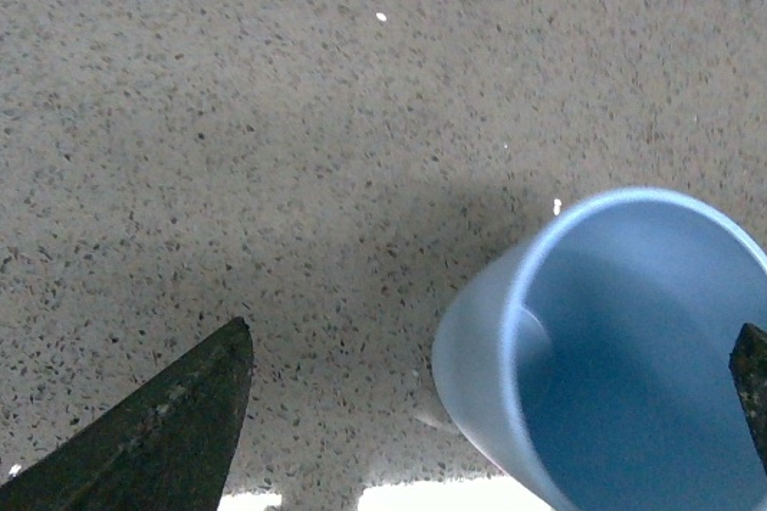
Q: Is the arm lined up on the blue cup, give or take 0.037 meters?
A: no
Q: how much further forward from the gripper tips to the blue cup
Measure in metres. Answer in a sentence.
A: The remaining forward travel before the fingers are even with the blue cup is 0.079 meters.
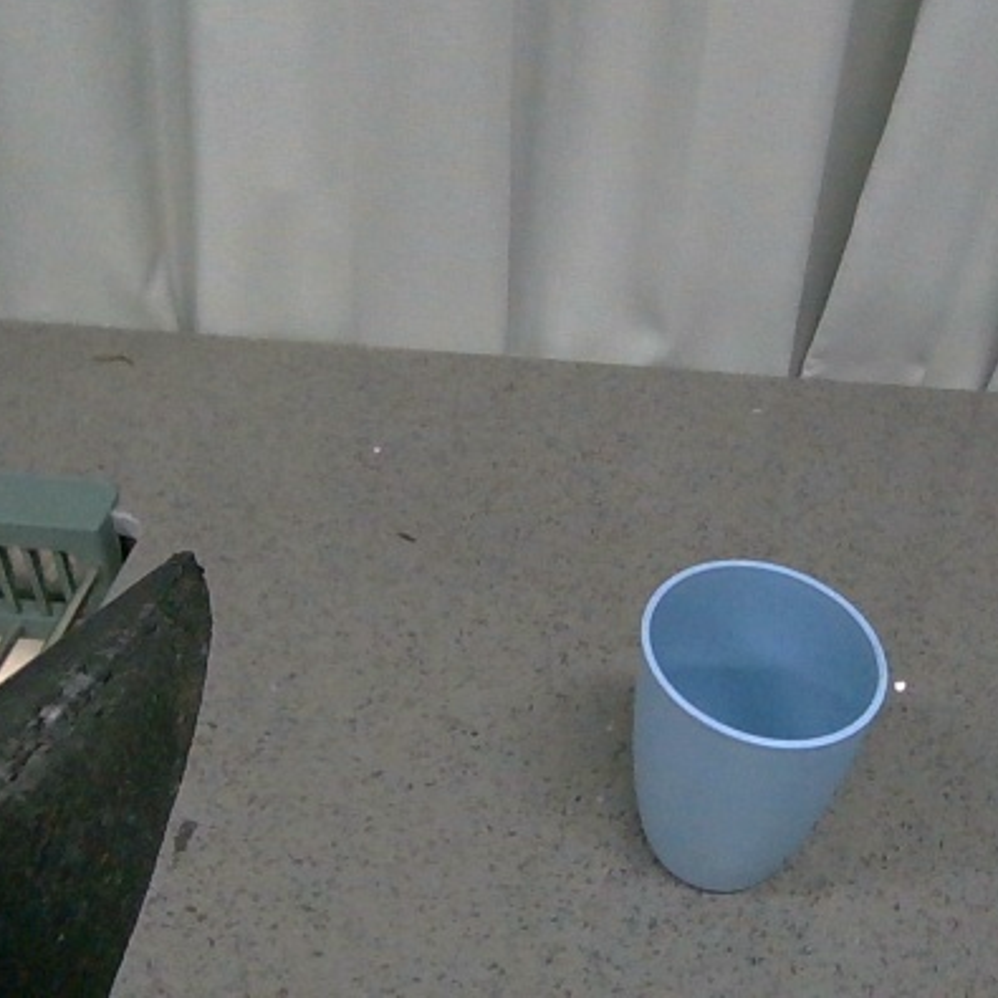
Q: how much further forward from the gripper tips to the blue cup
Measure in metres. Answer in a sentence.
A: The remaining forward travel before the fingers are even with the blue cup is 0.192 meters.
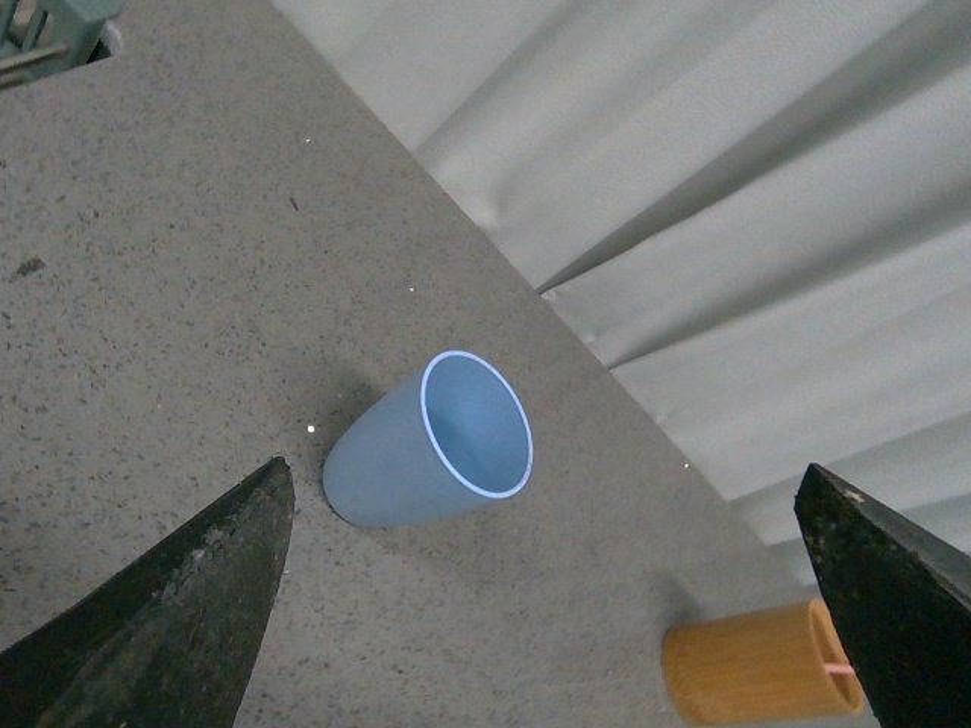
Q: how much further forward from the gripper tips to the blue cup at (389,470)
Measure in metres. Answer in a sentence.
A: The remaining forward travel before the fingers are even with the blue cup is 0.151 meters.
